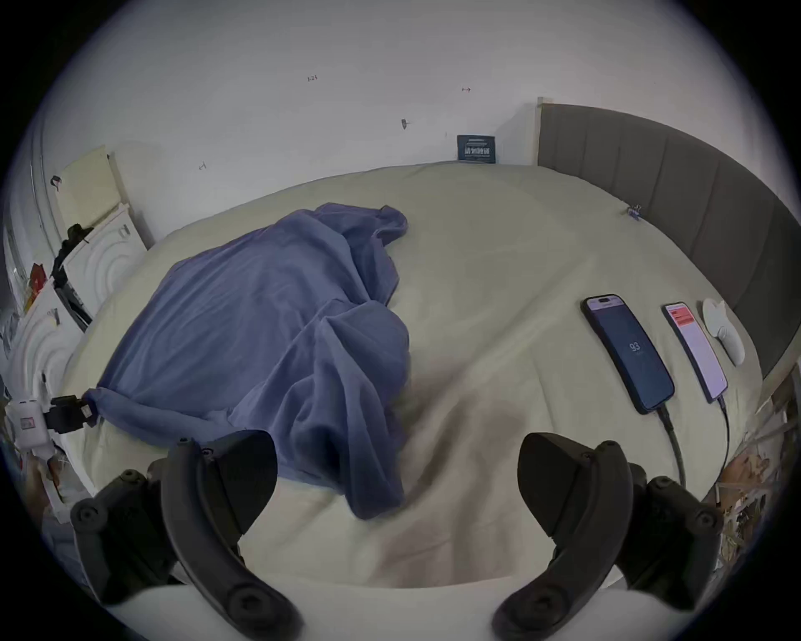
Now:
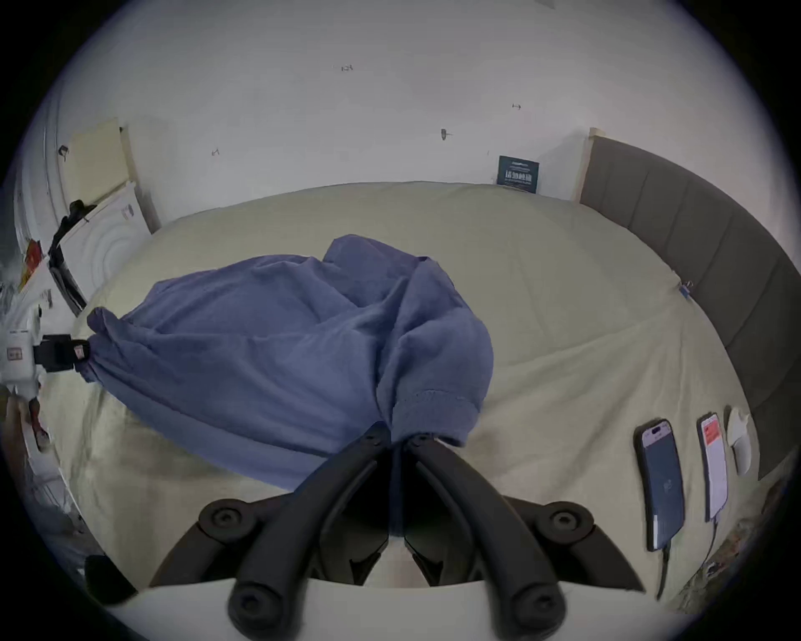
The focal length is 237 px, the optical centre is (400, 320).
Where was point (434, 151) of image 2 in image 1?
[396, 139]
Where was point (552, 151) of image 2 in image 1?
[506, 124]
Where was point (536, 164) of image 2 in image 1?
[492, 138]
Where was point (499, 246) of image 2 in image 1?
[449, 199]
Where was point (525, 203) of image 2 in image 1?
[481, 170]
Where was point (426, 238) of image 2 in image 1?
[388, 202]
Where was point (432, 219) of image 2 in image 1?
[395, 190]
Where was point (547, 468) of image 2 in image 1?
[489, 320]
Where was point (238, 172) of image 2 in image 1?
[224, 181]
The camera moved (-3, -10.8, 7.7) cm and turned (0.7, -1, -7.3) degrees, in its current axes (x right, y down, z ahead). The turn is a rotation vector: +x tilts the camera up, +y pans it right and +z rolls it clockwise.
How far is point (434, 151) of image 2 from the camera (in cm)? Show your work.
Same point in image 1: (396, 139)
Lens distortion: too large to triangulate
Depth ≈ 73.2 cm
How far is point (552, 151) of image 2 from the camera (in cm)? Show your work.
Same point in image 1: (506, 124)
Lens distortion: too large to triangulate
Depth ≈ 65.9 cm
